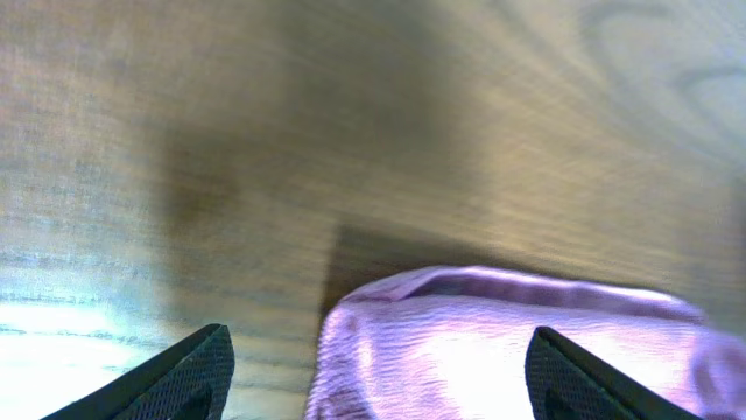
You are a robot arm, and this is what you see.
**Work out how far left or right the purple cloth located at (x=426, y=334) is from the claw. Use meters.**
Right: 0.022 m

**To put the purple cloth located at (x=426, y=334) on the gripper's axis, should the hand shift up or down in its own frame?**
Down

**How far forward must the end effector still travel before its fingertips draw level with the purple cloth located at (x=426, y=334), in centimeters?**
Approximately 4.9 cm

